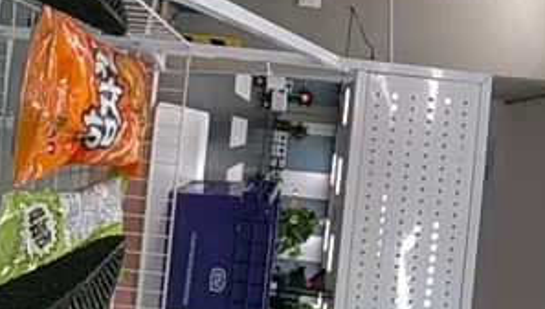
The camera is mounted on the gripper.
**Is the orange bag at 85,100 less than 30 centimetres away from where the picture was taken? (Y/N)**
N

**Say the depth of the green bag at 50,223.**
39 centimetres

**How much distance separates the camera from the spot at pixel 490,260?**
293 centimetres

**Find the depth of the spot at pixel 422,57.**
209 centimetres

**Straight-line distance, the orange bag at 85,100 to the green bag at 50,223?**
12 centimetres

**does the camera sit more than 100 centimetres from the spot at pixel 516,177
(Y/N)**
Y

